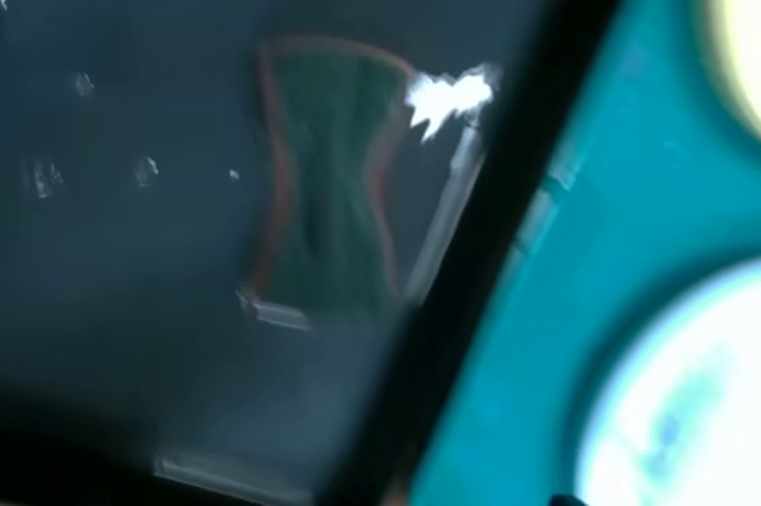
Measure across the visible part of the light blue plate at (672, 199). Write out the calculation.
Actual size ~ 21.5 cm
Edges: (414, 487), (756, 138)
Apparent size = sqrt((756 - 414)**2 + (487 - 138)**2) = 489 px
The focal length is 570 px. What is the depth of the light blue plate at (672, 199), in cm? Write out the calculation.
Depth = focal length * actual size / apparent size = 570 * 21.5 / 489 = 25.1 cm
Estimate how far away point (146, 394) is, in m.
0.227
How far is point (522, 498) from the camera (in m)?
0.282
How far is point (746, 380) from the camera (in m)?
0.280
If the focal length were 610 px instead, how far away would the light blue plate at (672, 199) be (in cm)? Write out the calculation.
Depth = focal length * actual size / apparent size = 610 * 21.5 / 489 = 26.8 cm
